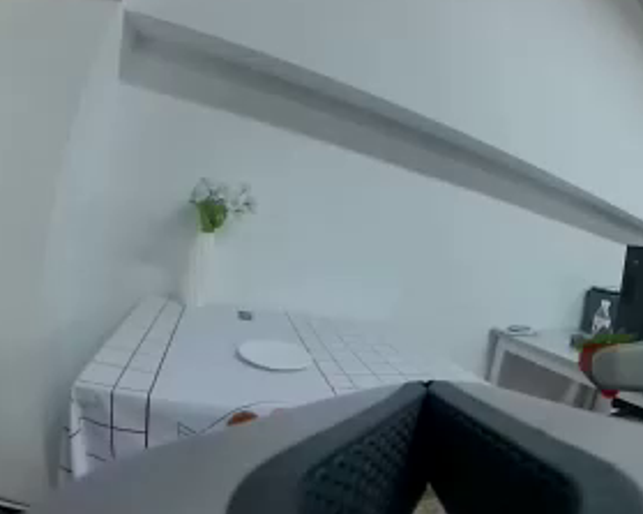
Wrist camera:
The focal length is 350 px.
Question: How far from the camera would you say the plate located at (277, 356) is? (in mm) Digits only.
Answer: 754

Question: How far from the camera would you say the spot at (180, 3) is? (in mm) Digits only.
Answer: 808

Question: How far from the camera would you say the spot at (199, 402) is? (in mm) Digits only.
Answer: 520

Question: How far from the camera would you say the spot at (551, 316) is? (in mm) Digits only.
Answer: 1483

Question: How far from the camera would you say the spot at (194, 250) is? (in mm) Digits only.
Answer: 979

Question: How far from the camera would you say the spot at (411, 84) is? (in mm) Digits only.
Answer: 995

Question: Quick check: how far is the plate located at (277, 356) from the spot at (411, 84)? (in mm) Digits only.
Answer: 872

